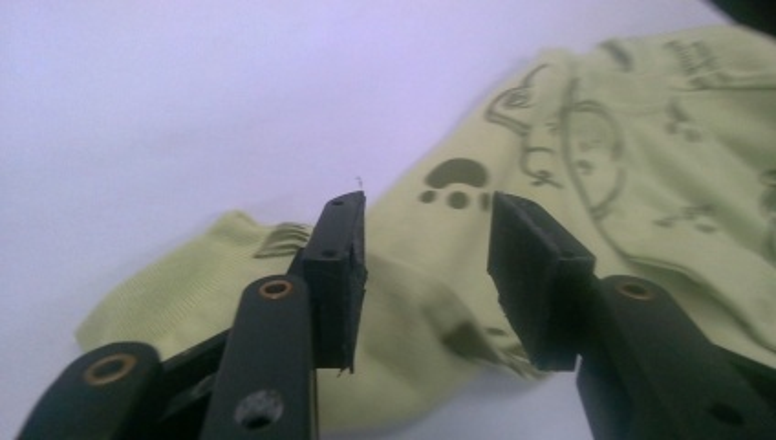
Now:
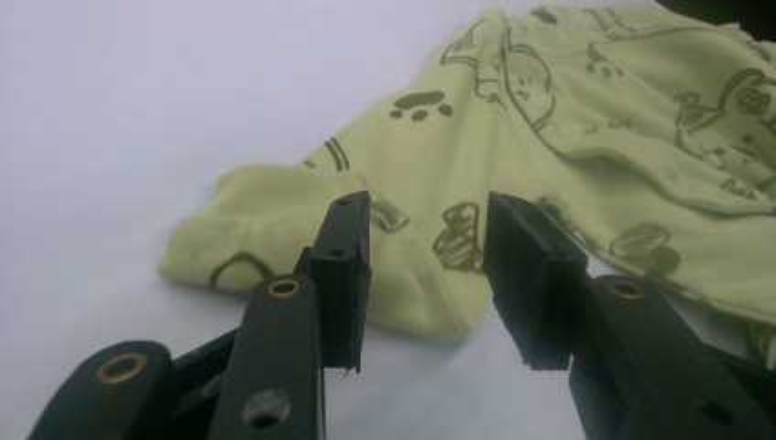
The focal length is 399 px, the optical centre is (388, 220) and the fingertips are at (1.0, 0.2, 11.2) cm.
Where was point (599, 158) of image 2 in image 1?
[670, 265]
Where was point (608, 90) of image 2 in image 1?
[690, 159]
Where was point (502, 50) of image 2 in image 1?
[563, 108]
